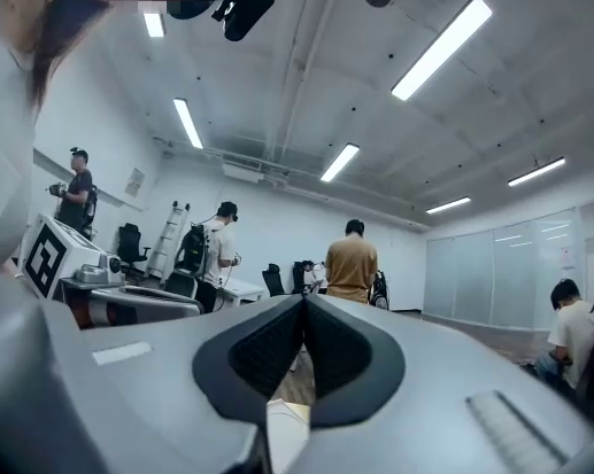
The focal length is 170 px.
Let me know the depth of the surface at (300,115). About 2.43 meters
How far back from the lens is the surface at (277,175)? About 3.44 meters
Which would the camera see as farther away: the surface at (382,210) or the surface at (425,109)? The surface at (382,210)
What's the distance between the surface at (256,121) and the surface at (192,216)? About 2.40 meters
How far from the camera would you say the surface at (192,216) is? About 3.47 meters
